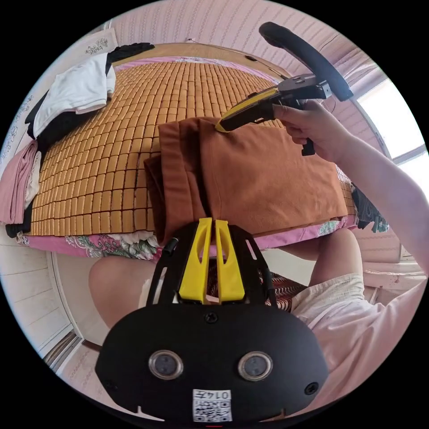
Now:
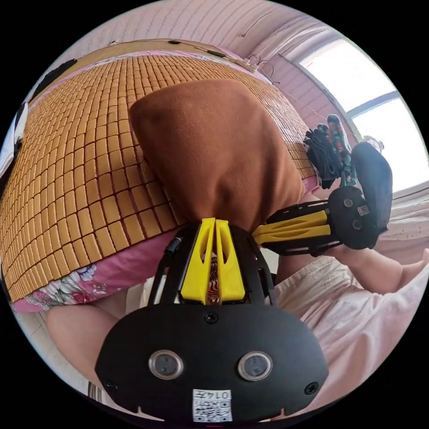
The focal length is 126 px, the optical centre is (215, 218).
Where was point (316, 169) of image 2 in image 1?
[356, 209]
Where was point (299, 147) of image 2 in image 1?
[347, 187]
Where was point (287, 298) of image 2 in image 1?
[317, 297]
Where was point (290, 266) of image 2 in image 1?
[322, 277]
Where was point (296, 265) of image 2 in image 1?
[326, 277]
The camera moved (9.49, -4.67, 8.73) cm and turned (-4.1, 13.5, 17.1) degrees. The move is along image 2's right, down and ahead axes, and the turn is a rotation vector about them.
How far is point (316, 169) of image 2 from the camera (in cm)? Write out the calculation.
Same point in image 1: (356, 209)
Lens distortion: too large to triangulate
Depth by eye ≈ 40.4 cm
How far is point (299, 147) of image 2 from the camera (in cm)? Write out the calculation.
Same point in image 1: (347, 187)
Lens distortion: too large to triangulate
Depth by eye ≈ 39.3 cm
